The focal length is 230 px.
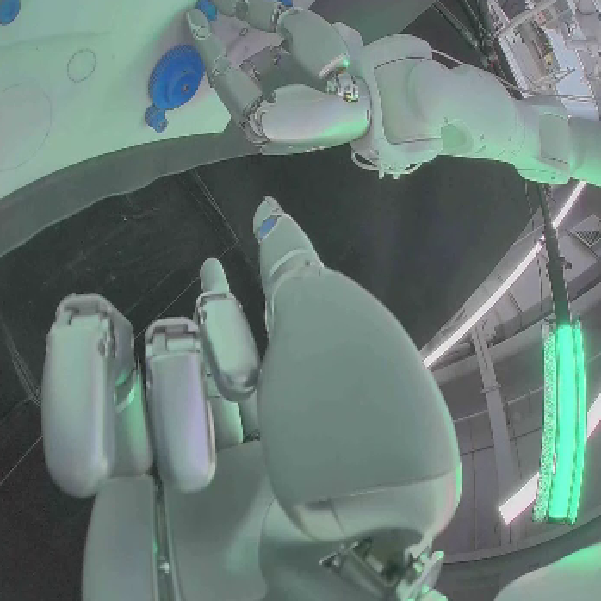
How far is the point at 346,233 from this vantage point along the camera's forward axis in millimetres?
920

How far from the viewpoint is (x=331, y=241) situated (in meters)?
0.944

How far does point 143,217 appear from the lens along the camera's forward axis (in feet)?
2.205

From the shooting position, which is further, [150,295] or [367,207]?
[367,207]

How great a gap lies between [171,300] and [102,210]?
1.119 ft

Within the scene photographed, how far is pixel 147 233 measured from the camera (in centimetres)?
67.5

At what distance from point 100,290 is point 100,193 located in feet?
1.563

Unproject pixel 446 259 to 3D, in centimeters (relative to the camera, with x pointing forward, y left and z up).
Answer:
(90.3, -63.9, 14.2)

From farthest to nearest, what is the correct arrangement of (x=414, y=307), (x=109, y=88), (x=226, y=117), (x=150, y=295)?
1. (x=414, y=307)
2. (x=150, y=295)
3. (x=226, y=117)
4. (x=109, y=88)

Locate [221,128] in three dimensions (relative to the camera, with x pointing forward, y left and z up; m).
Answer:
(0.329, 0.127, 0.228)

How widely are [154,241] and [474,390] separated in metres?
2.816

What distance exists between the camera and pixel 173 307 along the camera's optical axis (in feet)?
2.316

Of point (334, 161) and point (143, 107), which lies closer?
point (143, 107)

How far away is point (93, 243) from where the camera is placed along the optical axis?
0.530 m

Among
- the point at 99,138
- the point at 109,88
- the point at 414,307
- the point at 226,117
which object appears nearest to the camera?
the point at 109,88

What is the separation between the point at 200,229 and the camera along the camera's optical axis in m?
0.845

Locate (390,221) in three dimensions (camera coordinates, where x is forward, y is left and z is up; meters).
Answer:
(0.873, -0.357, 0.250)

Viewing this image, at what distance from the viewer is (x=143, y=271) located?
2.133 feet

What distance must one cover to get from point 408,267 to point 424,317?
0.250 metres

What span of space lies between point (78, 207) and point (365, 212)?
2.866 feet

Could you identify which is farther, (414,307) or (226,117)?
(414,307)

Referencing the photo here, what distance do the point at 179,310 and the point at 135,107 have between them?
0.634 meters

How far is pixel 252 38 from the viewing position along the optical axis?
8.06 inches
